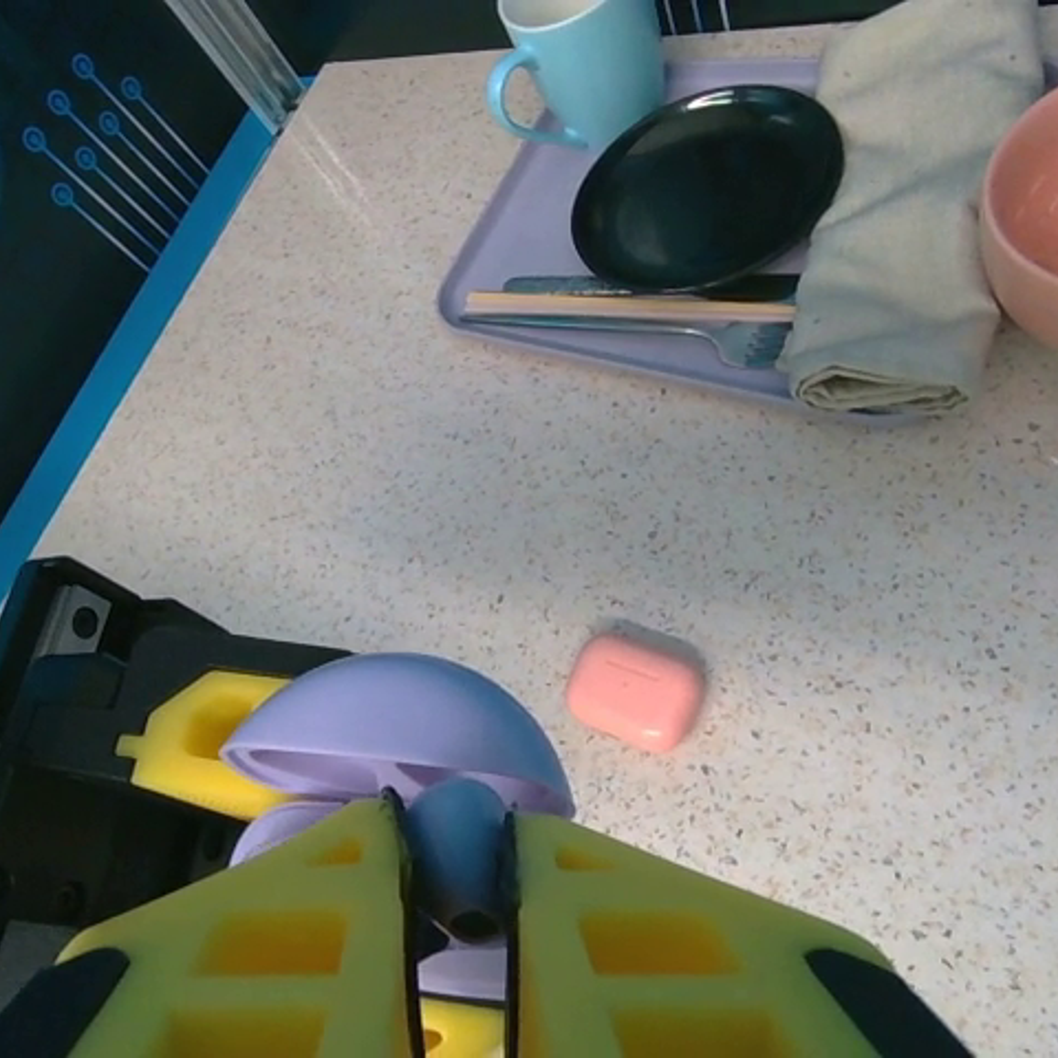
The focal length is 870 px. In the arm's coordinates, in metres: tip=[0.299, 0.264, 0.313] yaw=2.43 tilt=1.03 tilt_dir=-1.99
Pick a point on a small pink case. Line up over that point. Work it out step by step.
Small pink case: at (635, 693)
Spot straight below the gripper: (463, 858)
Offset right in the picture ≈ -0.047 m (measured parallel to the ground, though from here the point appears right of the landing spot)
Offset up in the picture ≈ 0.108 m
Picture right, in the arm's axes = (cos(yaw), sin(yaw)) = (cos(2.43), sin(2.43)) = (-0.757, 0.653)
Picture up, in the arm's axes = (-sin(yaw), cos(yaw)) = (-0.653, -0.757)
Move = offset right · picture right + offset up · picture up = -0.047 · (-0.757, 0.653) + 0.108 · (-0.653, -0.757) = (-0.035, -0.112) m
New position = tip + move = (0.299, 0.264) + (-0.035, -0.112) = (0.264, 0.152) m
Distance to move = √((-0.035)² + (-0.112)²) = 0.117 m
Lined up to begin with (within 0.02 m)? 0.117 ≥ 0.02, so no
